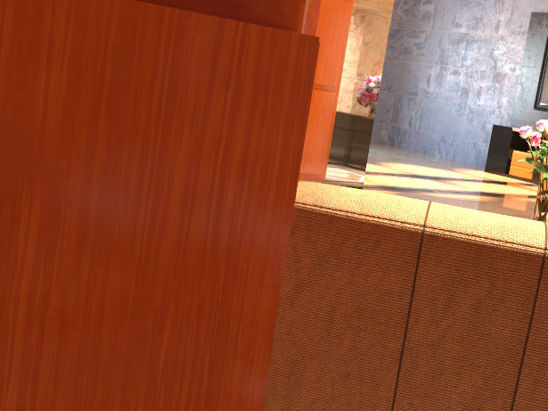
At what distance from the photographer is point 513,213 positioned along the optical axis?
8.86m

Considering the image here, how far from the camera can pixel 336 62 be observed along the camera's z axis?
22.8ft

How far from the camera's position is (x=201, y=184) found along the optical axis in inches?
17.0

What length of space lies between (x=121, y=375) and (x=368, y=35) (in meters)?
6.96

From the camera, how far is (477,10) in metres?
15.4

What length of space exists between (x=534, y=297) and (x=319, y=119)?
20.0ft

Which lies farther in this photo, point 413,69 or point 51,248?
point 413,69

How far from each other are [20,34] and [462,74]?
52.3ft

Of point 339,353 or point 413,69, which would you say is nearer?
point 339,353

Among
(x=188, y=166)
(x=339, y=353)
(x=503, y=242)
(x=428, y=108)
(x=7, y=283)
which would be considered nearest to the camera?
(x=7, y=283)

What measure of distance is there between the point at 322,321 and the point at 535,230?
0.29 meters

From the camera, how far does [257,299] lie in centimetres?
47

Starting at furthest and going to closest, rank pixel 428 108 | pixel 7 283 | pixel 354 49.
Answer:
pixel 428 108 > pixel 354 49 > pixel 7 283

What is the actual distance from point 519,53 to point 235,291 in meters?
15.1

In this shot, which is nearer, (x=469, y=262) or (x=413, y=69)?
(x=469, y=262)

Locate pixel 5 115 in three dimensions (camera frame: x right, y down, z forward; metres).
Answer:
(-0.12, -0.04, 0.37)

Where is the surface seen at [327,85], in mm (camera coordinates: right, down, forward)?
(473, -1064, 6942)

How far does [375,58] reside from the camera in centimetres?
724

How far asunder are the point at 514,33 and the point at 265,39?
49.9 ft

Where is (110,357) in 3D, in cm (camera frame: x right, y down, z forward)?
(-9, 8, 42)

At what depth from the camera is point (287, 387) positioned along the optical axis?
1.08 m

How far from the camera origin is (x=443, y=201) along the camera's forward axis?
8921 mm

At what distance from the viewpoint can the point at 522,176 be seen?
1344 centimetres
